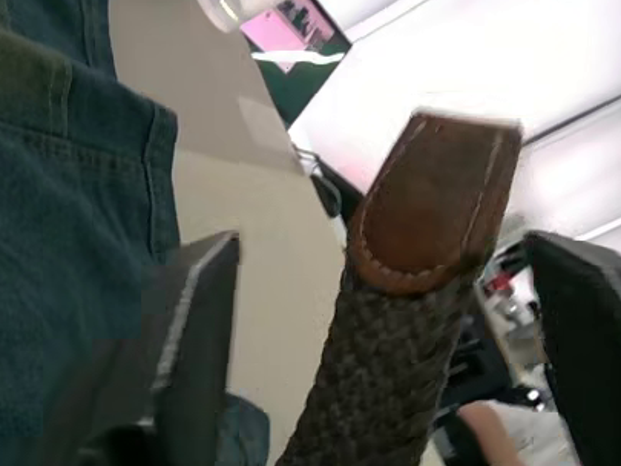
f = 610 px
- quick q: pixel (98, 445) farther from cam than pixel (581, 272)? Yes or no?
- no
- Depth of pixel (402, 333) from the viewer? I need it in cm.
- ~8.1 centimeters
- Estimate how far pixel (402, 333) lies from pixel (172, 308) in the physical scene. I need it in cm.
- ~3.0 centimeters
- how far away is pixel (345, 348) from pixel (98, 131)
I need it in cm.
- ~24.5 centimeters
- camera to pixel (172, 308) distance pls
I need it in cm.
- ~7.5 centimeters
- quick q: pixel (235, 445) under 10 centimeters from the cam? Yes or no?
- no
